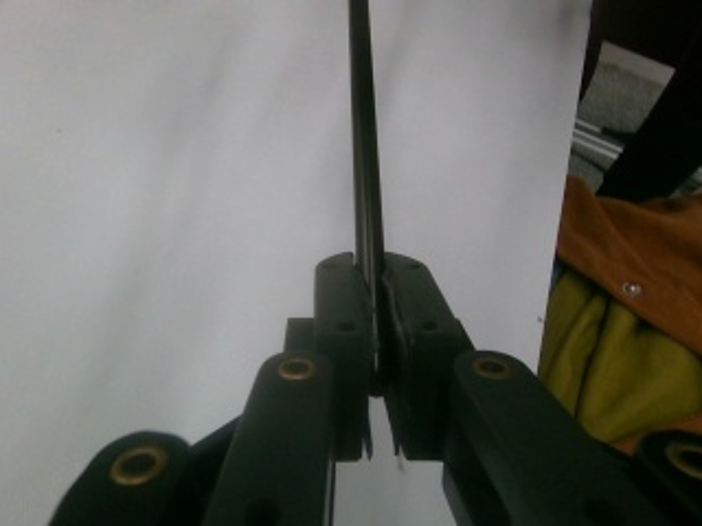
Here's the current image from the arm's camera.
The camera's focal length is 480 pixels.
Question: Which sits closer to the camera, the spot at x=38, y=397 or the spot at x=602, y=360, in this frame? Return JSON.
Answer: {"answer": "spot at x=38, y=397"}

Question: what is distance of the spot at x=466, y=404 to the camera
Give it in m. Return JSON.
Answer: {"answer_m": 0.065}

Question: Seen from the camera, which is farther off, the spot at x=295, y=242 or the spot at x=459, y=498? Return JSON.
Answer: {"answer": "spot at x=295, y=242"}

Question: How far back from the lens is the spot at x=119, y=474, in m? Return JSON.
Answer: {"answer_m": 0.052}

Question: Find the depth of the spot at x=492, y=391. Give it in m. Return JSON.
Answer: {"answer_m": 0.065}

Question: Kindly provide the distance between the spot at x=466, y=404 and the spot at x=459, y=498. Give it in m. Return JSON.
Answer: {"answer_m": 0.017}

